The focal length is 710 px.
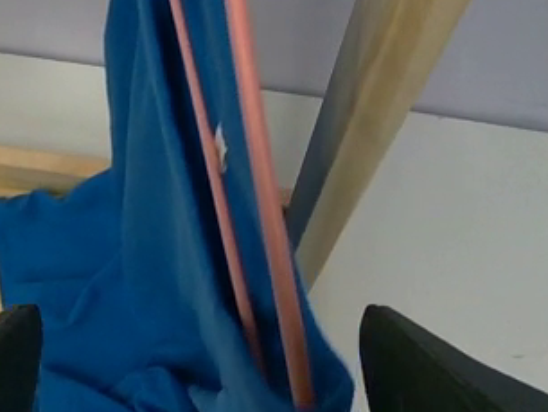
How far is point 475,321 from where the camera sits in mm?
602

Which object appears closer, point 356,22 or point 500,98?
point 356,22

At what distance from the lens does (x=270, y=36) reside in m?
0.603

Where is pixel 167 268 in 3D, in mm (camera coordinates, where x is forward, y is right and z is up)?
(448, -69, -40)

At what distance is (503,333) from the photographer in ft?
1.972

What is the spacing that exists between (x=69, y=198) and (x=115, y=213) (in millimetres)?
41

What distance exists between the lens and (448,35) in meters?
0.174

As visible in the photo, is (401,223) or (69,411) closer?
(69,411)

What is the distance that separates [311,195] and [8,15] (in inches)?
17.30

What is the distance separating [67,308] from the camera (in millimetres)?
547

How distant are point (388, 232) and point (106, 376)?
27.0 centimetres

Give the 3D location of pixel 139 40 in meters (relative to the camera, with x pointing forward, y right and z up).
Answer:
(0.307, -0.060, 0.073)

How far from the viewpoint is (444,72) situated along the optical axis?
0.626 meters

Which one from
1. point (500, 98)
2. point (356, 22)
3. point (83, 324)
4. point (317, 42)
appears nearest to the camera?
point (356, 22)

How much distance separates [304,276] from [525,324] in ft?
1.109

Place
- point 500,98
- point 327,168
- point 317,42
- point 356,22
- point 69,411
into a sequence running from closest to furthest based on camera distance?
point 356,22 → point 327,168 → point 69,411 → point 317,42 → point 500,98

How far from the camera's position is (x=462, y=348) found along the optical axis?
0.591 m

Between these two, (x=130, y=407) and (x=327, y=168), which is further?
(x=130, y=407)

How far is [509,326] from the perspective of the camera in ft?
1.981

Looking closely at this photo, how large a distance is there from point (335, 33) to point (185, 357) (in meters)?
0.288

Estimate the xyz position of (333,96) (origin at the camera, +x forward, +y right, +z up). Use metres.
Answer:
(0.250, 0.020, 0.038)

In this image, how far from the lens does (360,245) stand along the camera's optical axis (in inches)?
24.29

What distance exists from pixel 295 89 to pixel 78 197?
0.232m
